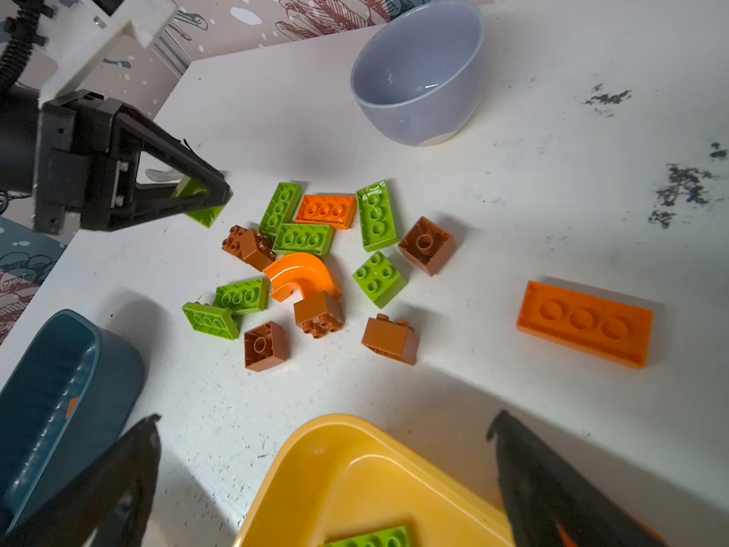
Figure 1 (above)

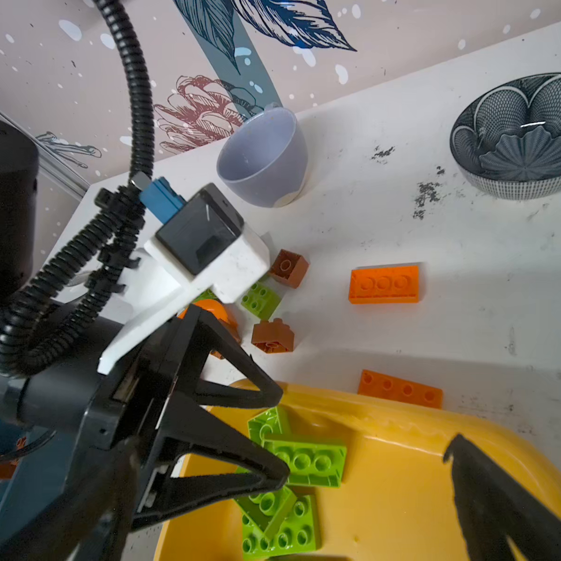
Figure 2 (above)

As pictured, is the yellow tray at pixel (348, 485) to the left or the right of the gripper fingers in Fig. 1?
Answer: right
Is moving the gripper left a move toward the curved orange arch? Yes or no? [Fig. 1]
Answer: yes
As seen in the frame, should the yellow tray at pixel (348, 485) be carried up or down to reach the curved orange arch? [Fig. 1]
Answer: up
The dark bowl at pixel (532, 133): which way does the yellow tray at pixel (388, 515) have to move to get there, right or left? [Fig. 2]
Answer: right
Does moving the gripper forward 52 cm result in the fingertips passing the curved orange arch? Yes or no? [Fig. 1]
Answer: yes
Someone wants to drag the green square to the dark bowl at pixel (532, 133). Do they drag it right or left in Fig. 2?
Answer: right
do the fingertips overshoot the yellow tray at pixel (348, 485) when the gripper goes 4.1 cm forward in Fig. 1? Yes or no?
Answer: no
